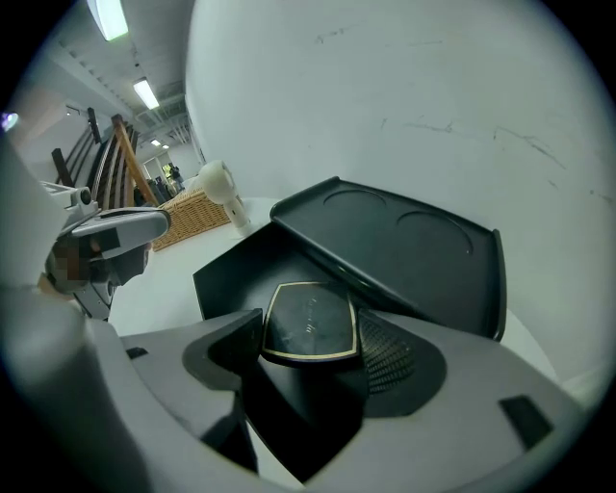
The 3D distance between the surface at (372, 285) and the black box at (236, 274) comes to 16.4 centimetres.
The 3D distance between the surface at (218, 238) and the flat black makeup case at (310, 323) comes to 31.5 centimetres.
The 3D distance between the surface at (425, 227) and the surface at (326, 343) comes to 15.0 centimetres.
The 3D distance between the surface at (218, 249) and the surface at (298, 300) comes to 26.2 centimetres.
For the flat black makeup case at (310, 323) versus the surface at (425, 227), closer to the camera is the flat black makeup case at (310, 323).
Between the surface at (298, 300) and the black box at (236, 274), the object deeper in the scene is the black box at (236, 274).
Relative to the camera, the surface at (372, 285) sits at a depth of 10.3 centimetres.
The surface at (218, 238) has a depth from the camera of 31.1 centimetres.
